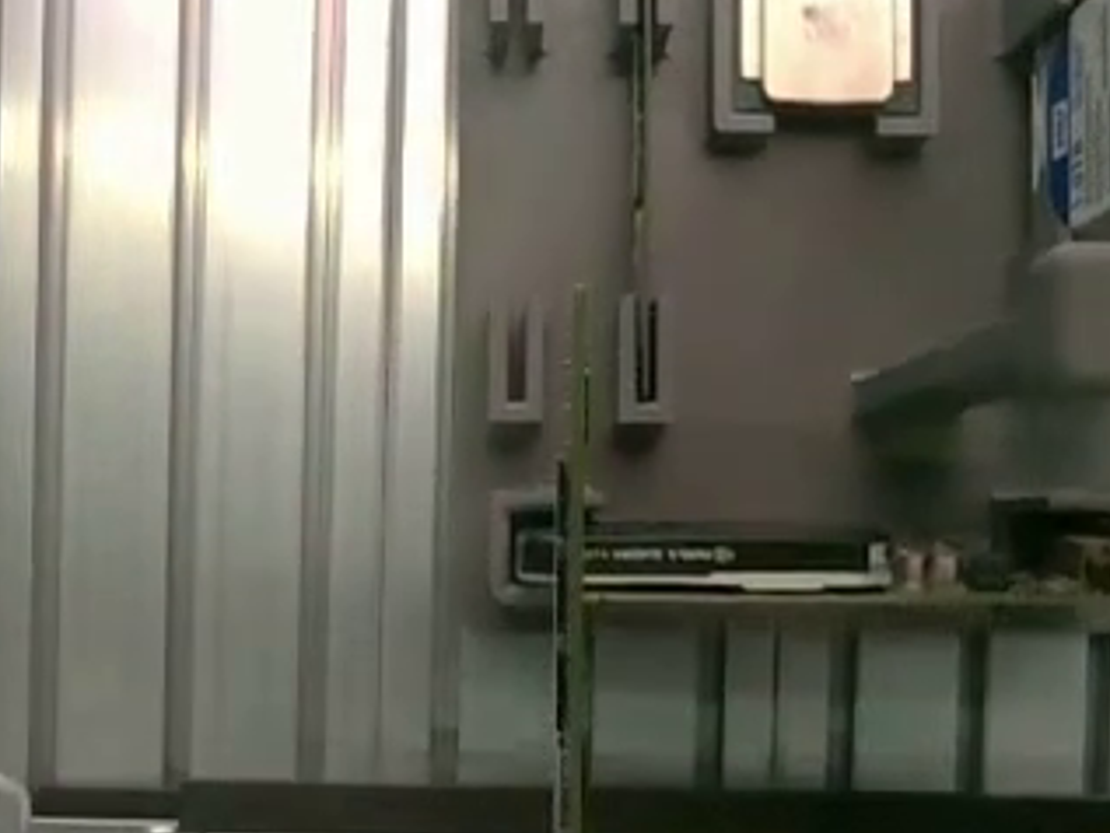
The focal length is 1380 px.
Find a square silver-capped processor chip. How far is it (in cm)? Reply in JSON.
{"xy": [831, 33], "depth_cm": 39.1}
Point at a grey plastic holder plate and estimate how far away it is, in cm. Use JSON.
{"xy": [821, 257], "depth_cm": 40.5}
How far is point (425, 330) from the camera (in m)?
0.41
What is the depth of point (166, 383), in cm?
40.6
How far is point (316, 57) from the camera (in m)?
0.41
